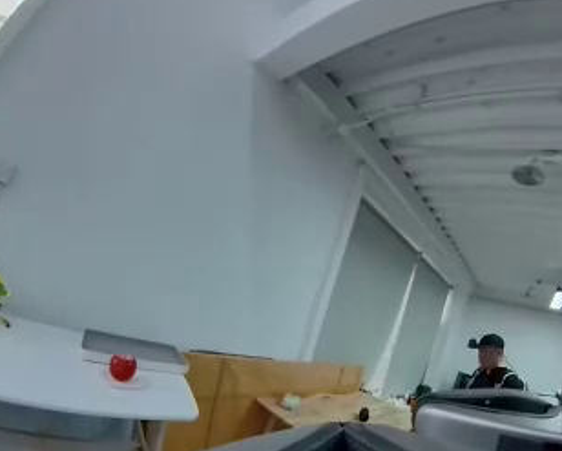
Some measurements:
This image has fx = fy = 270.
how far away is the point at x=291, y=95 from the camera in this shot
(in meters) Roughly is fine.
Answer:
It's about 1.8 m away.
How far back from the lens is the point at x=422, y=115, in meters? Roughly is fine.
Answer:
About 1.8 m from the camera.
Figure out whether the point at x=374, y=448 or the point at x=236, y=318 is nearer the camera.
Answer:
The point at x=374, y=448, by the look of it.
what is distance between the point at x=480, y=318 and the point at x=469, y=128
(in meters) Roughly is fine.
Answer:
I get 4.2 m.
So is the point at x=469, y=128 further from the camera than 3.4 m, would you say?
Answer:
no
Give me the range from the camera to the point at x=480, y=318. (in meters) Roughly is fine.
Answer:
About 4.1 m from the camera.
